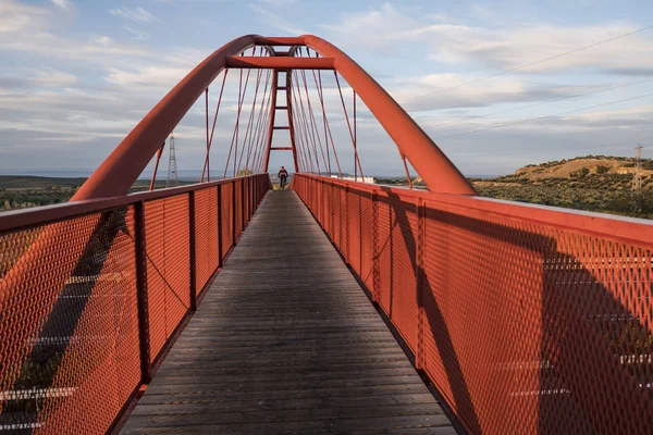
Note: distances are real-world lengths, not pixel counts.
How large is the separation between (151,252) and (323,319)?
2.23 metres

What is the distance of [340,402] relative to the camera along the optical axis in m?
3.54

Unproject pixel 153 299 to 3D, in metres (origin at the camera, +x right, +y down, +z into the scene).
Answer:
(-1.36, 0.65, 3.99)

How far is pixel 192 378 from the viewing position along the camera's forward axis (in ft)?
12.9

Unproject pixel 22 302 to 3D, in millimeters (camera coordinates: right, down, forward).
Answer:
(-1250, 351, 2080)

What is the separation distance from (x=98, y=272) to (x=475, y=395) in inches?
88.6

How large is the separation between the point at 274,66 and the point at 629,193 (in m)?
50.4

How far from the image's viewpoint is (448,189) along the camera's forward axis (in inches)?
228

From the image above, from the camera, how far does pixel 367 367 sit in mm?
4172

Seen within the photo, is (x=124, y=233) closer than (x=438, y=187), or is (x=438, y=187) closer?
(x=124, y=233)

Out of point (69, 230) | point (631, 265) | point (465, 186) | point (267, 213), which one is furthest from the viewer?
point (267, 213)

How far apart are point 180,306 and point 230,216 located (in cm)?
507

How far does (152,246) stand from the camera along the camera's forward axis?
3943mm

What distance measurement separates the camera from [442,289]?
3.36 m

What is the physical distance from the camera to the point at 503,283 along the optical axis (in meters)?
2.42

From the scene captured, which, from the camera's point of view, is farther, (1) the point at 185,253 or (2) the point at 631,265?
(1) the point at 185,253

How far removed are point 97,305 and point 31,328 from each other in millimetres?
741

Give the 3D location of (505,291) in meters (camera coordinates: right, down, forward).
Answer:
(0.85, 0.35, 2.39)

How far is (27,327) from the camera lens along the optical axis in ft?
6.97

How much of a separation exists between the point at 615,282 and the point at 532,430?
955 millimetres

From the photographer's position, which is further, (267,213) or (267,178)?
(267,178)

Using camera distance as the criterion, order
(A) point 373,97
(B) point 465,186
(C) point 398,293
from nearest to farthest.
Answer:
(C) point 398,293
(B) point 465,186
(A) point 373,97

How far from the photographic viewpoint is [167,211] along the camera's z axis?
4484mm
